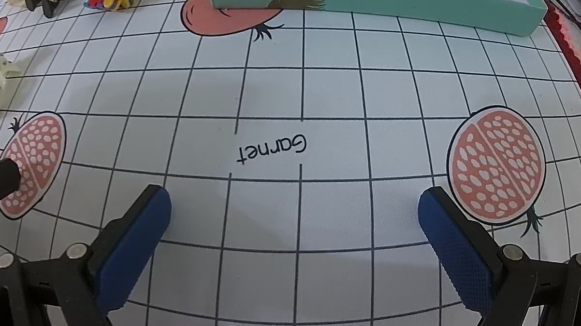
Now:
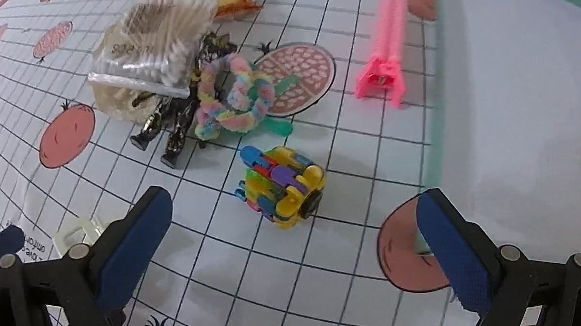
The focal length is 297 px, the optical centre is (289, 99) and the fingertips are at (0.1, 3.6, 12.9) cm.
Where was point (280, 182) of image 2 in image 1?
out of view
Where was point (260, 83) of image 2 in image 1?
out of view
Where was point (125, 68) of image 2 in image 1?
out of view
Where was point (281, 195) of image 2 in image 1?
out of view
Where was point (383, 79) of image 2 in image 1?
out of view
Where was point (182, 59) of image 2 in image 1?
out of view
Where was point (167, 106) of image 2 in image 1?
out of view
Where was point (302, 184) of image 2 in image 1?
out of view
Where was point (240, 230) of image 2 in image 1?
[85, 31]
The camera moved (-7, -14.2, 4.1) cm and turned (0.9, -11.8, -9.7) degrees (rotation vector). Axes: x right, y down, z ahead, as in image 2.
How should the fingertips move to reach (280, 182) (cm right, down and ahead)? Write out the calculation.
In image 1: out of view, so can't triangulate
Depth by eye: about 13.9 cm
Right of the camera = (x - centre x) * depth / focal length = (280 - 289) * 13.9 / 297 = -0.4 cm
Down from the camera = (y - centre y) * depth / focal length = (182 - 99) * 13.9 / 297 = 3.9 cm
From the fingertips = (right, down, depth) - fingertips = (-0.4, 3.9, 13.9) - (0.1, 3.6, 12.9) = (-0.5, 0.3, 1.0) cm
Between the fingers? maybe
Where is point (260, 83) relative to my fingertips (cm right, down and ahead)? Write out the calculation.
In image 1: out of view, so can't triangulate
Depth by eye: about 18.7 cm
Right of the camera = (x - centre x) * depth / focal length = (260 - 289) * 18.7 / 297 = -1.8 cm
Down from the camera = (y - centre y) * depth / focal length = (83 - 99) * 18.7 / 297 = -1.0 cm
From the fingertips = (right, down, depth) - fingertips = (-1.8, -1.0, 18.7) - (0.1, 3.6, 12.9) = (-1.9, -4.6, 5.8) cm
Between the fingers? no
